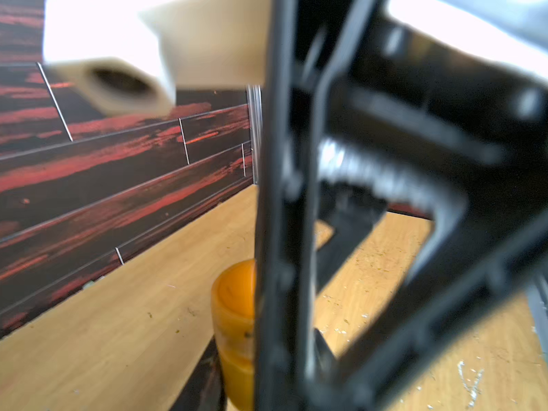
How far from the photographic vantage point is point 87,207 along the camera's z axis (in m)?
0.424

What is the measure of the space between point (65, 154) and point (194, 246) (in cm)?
29.2

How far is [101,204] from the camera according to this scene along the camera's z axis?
1.458ft

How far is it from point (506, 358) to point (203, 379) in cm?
42.1

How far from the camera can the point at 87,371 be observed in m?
0.307

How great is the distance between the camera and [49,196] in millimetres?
373

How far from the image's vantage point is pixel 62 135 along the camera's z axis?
0.371 meters

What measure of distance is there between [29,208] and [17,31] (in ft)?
0.792

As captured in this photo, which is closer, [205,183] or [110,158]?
[110,158]

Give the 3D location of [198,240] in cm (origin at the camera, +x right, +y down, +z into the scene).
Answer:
(-19.0, 8.2, 56.4)

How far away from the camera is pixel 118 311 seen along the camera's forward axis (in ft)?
1.277

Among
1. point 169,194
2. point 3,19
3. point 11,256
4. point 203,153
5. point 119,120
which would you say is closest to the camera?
point 3,19

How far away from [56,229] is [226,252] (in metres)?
0.314

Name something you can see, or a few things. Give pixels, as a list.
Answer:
- orange lid [234,284]

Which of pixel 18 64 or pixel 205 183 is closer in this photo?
pixel 18 64

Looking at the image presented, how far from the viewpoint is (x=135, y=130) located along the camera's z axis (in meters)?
0.470

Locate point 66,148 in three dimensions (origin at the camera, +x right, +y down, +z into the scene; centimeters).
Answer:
(-35.8, -9.2, 37.8)

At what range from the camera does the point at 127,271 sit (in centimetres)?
47.8
